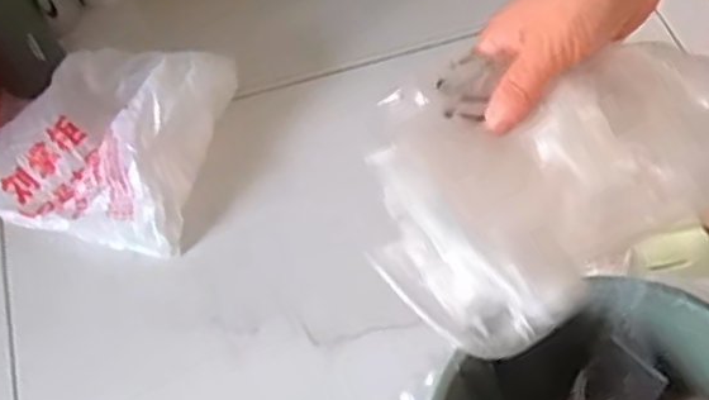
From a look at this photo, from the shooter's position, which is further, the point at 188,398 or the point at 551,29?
the point at 188,398

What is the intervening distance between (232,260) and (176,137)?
0.141 m

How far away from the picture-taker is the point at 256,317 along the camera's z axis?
0.752 meters

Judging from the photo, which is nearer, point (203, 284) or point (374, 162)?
point (374, 162)

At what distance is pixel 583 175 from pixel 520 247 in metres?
0.053

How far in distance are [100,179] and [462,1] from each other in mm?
529

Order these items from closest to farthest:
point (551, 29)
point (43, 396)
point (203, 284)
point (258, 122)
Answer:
point (551, 29)
point (43, 396)
point (203, 284)
point (258, 122)

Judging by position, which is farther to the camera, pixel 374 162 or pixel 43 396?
pixel 43 396

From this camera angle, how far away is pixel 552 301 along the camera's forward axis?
311mm

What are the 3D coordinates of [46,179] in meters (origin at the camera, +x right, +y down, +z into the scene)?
(-0.325, -0.022, 0.805)

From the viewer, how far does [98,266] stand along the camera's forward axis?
77.2 centimetres

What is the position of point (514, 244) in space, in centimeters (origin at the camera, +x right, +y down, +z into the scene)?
(7.1, 2.0, 32.9)

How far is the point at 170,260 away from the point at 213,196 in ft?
0.333

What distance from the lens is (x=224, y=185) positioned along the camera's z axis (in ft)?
2.811

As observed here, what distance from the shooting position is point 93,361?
0.717m

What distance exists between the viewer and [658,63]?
1.252 feet

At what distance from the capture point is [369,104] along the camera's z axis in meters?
0.882

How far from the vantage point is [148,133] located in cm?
78.4

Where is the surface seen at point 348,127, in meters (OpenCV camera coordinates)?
(-0.006, -0.084, 0.872)

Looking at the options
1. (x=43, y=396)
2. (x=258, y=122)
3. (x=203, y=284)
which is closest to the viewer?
(x=43, y=396)

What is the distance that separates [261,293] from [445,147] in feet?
1.396

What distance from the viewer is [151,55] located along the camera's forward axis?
0.860m

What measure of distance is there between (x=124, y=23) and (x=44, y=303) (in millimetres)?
382
